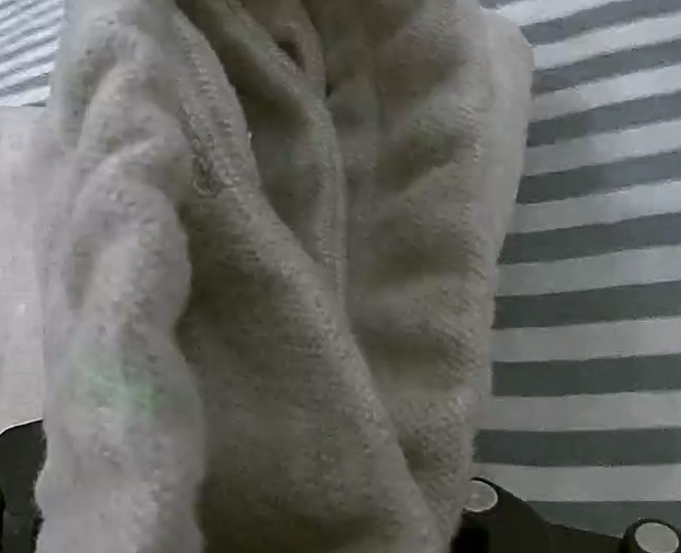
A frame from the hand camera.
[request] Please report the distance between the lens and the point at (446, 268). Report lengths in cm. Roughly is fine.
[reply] The range from the camera to the point at (446, 268) is 9 cm.
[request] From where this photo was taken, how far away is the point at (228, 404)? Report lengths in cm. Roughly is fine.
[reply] The point at (228, 404) is at a depth of 7 cm.
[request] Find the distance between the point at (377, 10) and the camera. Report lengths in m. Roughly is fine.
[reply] The estimated depth of the point at (377, 10) from the camera is 0.10 m.
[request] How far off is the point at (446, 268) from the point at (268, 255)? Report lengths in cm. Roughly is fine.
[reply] The segment joining the point at (268, 255) and the point at (446, 268) has a length of 3 cm.
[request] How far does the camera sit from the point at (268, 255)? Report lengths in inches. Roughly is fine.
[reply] The point at (268, 255) is at a depth of 3 in.
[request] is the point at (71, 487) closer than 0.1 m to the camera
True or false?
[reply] true
